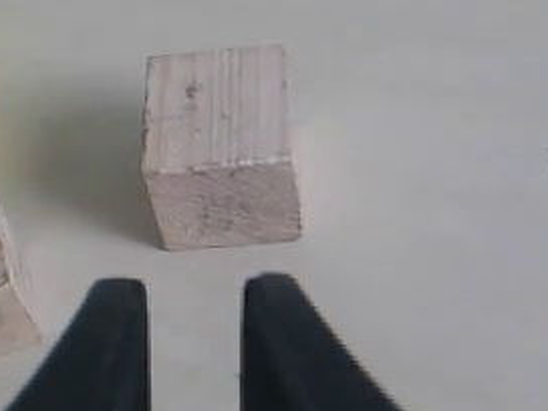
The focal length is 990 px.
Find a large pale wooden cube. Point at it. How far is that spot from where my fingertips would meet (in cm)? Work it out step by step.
Where the fingertips would meet: pixel (195, 354), depth ≈ 12.0 cm
Large pale wooden cube: pixel (218, 152), depth ≈ 31.9 cm
Forward = object depth - fingertip depth = 31.9 - 12.0 = 19.9 cm
Right of the fingertips ≈ 1.0 cm
Down from the fingertips ≈ -0.9 cm
Straight-line distance = √(forward² + right² + down²) = √(19.9² + 1.0² + (-0.9)²) = 19.9 cm
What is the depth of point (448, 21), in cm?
40.3
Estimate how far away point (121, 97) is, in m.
0.41
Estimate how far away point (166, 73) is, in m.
0.34
